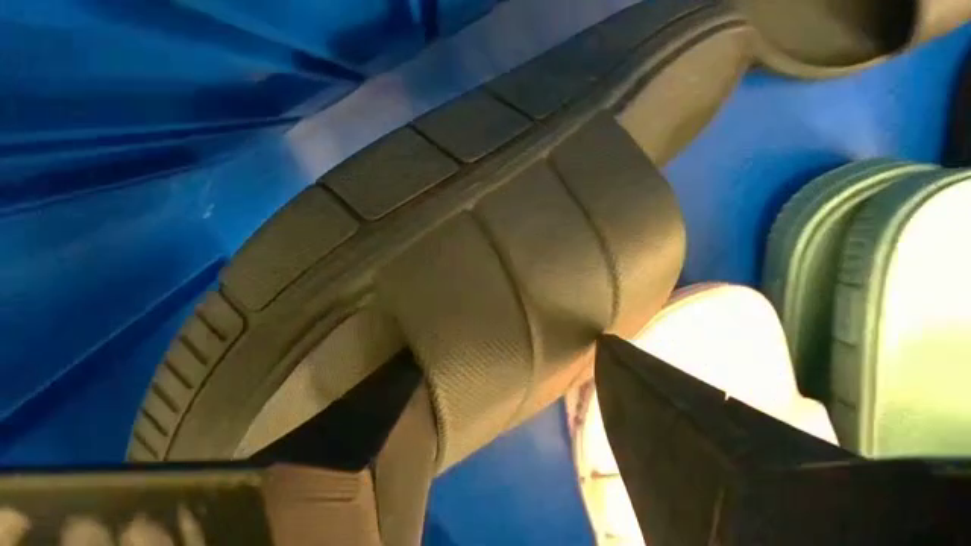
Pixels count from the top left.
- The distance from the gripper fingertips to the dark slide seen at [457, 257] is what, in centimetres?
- Looks like 3.0cm.
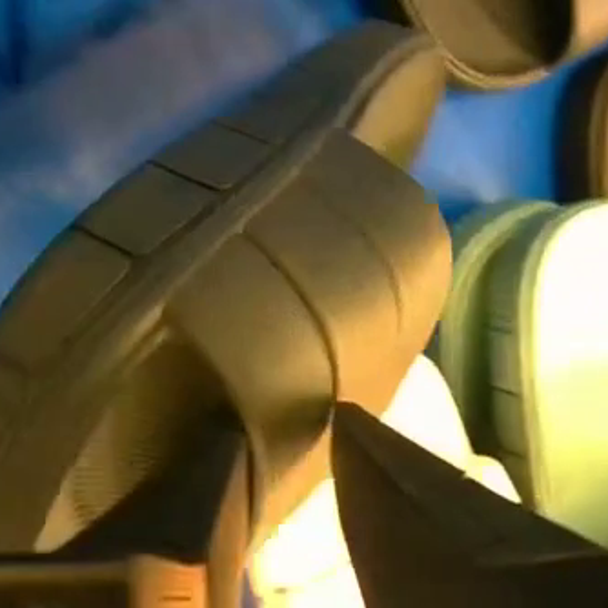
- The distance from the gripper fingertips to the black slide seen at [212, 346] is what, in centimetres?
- Looks like 2.8cm.
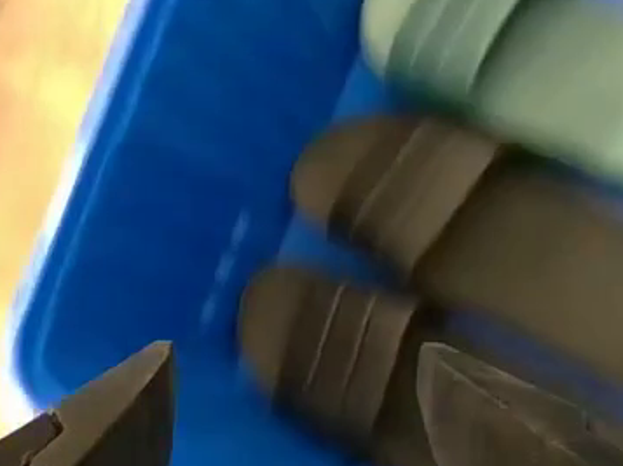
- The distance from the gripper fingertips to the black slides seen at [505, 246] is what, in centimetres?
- Looks like 27.2cm.
